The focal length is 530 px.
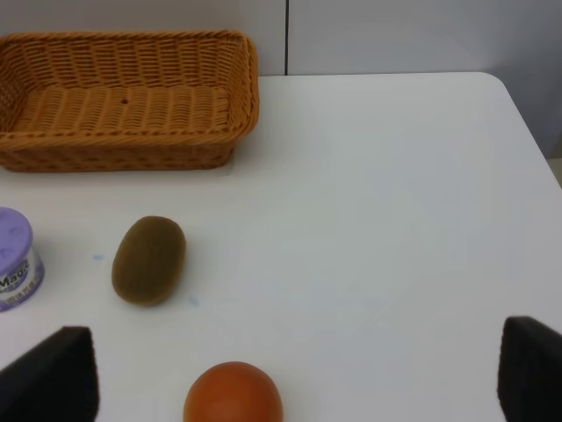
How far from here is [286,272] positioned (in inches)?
18.30

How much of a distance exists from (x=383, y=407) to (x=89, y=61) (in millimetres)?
488

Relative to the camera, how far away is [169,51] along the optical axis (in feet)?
2.041

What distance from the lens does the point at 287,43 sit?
0.645 m

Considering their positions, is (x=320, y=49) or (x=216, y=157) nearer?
(x=216, y=157)

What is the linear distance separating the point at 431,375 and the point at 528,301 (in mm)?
115

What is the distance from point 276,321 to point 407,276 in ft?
0.401

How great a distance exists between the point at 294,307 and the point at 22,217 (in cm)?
23.1

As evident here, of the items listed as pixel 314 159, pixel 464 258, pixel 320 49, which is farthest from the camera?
pixel 320 49

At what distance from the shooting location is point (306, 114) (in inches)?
24.46

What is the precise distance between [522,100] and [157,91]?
47.9 centimetres

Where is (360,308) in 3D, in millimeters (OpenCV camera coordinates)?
(64, 78, 442)

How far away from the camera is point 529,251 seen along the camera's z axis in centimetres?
48.7

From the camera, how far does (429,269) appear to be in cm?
47.0

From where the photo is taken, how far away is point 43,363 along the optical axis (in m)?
0.096

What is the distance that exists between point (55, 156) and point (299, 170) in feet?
0.783

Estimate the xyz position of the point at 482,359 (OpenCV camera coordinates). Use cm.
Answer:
(15.3, 11.2, 41.3)

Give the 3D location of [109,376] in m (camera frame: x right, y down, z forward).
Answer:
(-0.127, 0.120, 0.396)

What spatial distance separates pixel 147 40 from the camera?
24.08 inches

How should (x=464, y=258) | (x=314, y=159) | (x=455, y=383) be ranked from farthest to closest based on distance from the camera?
(x=314, y=159) > (x=464, y=258) > (x=455, y=383)

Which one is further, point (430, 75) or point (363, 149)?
point (430, 75)

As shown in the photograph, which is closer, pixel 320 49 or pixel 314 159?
pixel 314 159

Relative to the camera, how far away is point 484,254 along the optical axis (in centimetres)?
48.3
